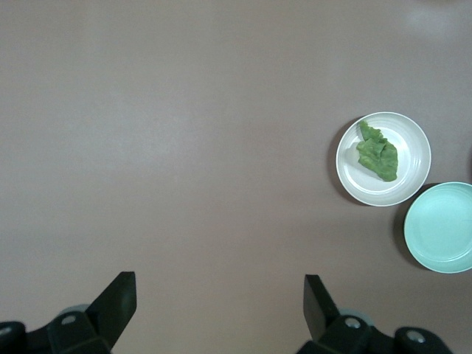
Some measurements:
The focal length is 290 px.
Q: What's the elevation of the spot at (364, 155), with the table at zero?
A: 2.6 centimetres
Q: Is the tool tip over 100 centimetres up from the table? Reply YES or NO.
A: NO
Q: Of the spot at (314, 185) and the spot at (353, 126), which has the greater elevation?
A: the spot at (353, 126)
